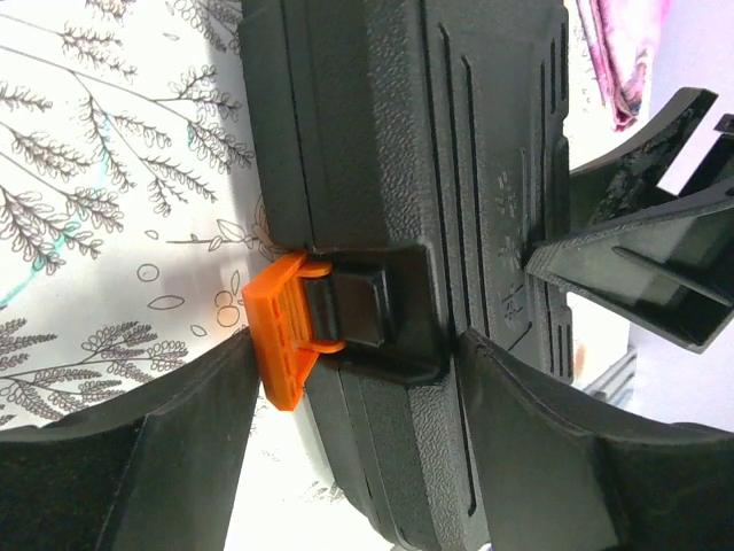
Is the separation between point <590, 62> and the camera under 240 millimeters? Nope.
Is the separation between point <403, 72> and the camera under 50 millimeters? Nope.
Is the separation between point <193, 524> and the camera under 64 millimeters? Nope.
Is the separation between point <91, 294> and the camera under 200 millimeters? Yep.
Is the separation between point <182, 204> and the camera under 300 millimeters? Yep.
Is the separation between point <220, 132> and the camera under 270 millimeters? Yep.
